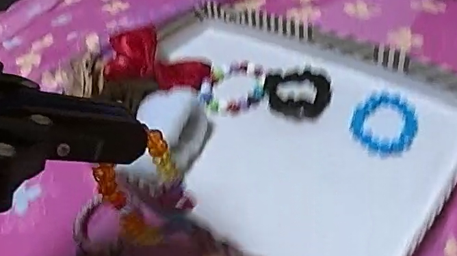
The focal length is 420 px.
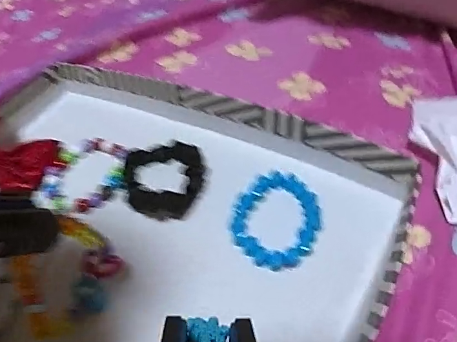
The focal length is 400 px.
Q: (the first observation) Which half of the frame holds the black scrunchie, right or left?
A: Right
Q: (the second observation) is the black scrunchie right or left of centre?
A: Left
